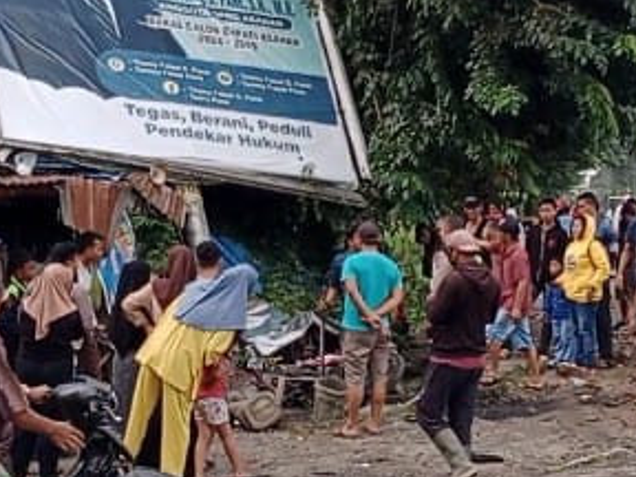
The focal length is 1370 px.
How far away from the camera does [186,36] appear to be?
14.3 metres

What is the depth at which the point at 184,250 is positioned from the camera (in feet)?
29.7

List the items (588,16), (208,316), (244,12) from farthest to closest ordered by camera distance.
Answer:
(244,12), (588,16), (208,316)

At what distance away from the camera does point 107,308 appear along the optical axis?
11610mm

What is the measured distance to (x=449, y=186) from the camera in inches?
519

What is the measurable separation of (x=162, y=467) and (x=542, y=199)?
20.9ft

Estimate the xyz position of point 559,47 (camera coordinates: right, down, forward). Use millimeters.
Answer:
(2090, -1650, 11763)

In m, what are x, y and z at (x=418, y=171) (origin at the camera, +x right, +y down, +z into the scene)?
(0.95, -0.63, 12.88)

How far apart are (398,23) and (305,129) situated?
161cm

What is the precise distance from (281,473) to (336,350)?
10.9 feet

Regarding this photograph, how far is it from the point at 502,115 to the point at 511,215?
1.27 metres

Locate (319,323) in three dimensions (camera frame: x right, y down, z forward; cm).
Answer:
(1, 77, 1249)

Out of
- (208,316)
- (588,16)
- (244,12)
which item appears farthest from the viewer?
(244,12)

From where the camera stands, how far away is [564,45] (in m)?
11.8

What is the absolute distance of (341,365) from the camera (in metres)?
11.9

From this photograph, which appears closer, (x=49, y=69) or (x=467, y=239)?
(x=467, y=239)

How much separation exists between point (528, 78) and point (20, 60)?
491 centimetres

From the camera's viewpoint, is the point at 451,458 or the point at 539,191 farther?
the point at 539,191

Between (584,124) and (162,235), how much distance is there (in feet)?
13.9

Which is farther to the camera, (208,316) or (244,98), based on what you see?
(244,98)

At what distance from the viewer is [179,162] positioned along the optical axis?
13.6m

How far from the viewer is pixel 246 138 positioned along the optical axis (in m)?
14.1

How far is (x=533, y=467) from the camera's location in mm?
9333
